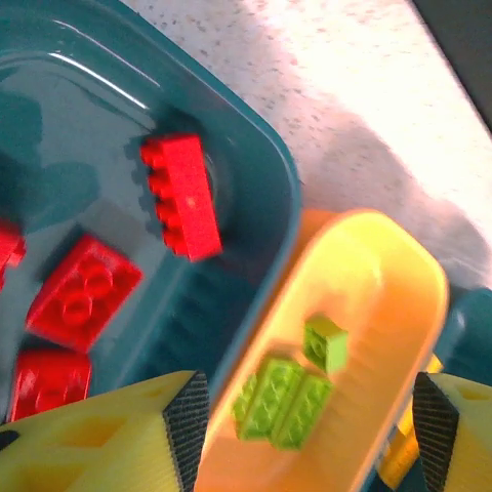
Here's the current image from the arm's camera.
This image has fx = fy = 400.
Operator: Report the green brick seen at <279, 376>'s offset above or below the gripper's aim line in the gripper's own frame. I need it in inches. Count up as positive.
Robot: -6.1
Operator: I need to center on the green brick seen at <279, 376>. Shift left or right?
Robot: left
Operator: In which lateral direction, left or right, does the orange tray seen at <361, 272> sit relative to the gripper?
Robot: right
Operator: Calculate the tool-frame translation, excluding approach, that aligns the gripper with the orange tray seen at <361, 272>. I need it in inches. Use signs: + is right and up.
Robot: 1.7, -4.1
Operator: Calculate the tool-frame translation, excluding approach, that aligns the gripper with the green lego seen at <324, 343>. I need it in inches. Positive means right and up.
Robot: 0.4, -5.2
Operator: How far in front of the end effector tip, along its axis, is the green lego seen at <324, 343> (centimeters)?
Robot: 17.1
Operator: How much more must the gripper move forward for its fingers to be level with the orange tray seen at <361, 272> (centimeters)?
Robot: 22.9
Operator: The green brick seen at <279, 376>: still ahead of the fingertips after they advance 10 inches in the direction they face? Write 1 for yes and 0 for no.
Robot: 0
